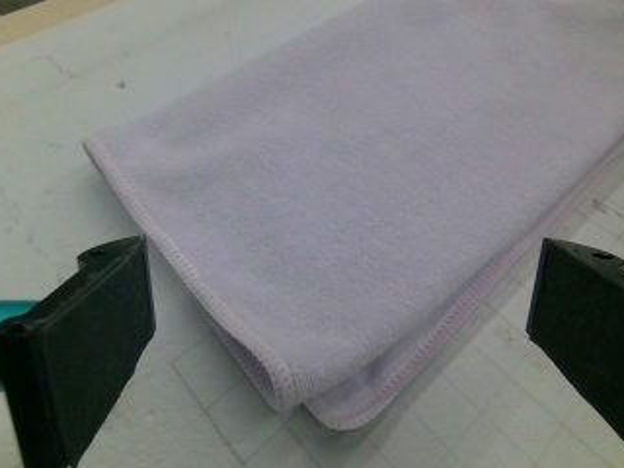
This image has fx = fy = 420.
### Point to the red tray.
This image doesn't seem to have a red tray in it.

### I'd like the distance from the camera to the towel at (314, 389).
15.0 cm

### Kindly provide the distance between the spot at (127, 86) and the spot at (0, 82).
8.2 cm

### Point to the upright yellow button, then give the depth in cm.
I don't see an upright yellow button.

